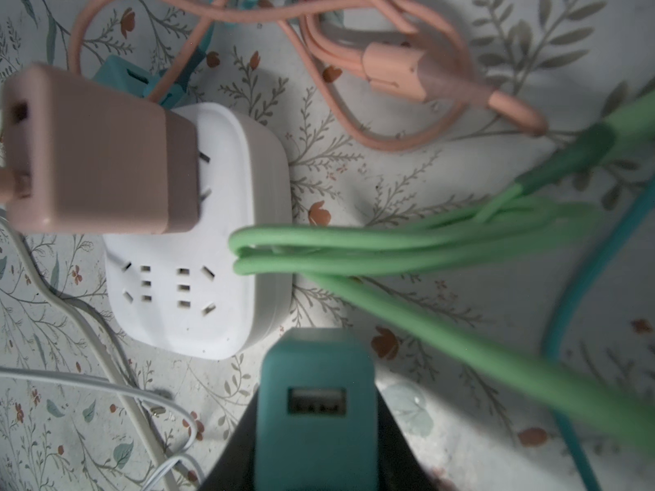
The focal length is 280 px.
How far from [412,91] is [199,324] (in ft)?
0.360

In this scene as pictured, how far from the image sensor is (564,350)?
0.088 m

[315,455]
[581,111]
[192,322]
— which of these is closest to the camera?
[315,455]

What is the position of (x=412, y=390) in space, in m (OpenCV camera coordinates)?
(0.033, 0.052, 0.108)

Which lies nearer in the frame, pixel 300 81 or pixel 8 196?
pixel 8 196

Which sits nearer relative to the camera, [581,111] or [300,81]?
[581,111]

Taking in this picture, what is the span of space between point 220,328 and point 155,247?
1.82 inches

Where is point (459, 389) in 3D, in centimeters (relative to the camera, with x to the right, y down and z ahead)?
(4.7, 4.8, 10.1)

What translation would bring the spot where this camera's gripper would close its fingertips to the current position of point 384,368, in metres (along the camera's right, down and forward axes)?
(0.026, -0.002, 0.017)

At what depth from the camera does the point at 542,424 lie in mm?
92

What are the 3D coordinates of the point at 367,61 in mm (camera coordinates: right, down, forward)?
(12, -54, 85)

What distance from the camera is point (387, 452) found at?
6.5cm

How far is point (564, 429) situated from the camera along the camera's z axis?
89mm

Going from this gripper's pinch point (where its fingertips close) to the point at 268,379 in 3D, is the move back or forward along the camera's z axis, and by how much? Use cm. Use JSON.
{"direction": "back", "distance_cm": 3.4}

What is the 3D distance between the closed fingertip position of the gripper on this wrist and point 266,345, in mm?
49

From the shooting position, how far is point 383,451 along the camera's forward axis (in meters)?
0.065

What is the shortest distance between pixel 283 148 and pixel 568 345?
0.397ft

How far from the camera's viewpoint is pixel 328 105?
11.5 cm

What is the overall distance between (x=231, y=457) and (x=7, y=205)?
0.084m

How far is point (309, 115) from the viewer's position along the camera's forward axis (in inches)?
4.66

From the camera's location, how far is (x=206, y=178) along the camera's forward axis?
10.4 cm

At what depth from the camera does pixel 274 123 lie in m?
0.126

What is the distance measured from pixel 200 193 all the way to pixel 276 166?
0.102ft

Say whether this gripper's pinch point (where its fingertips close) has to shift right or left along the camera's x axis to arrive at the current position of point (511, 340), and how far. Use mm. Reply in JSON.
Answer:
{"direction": "right", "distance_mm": 64}

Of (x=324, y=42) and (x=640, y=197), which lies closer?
(x=640, y=197)

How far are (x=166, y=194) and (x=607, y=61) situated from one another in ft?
0.456

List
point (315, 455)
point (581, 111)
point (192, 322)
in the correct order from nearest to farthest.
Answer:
point (315, 455)
point (581, 111)
point (192, 322)
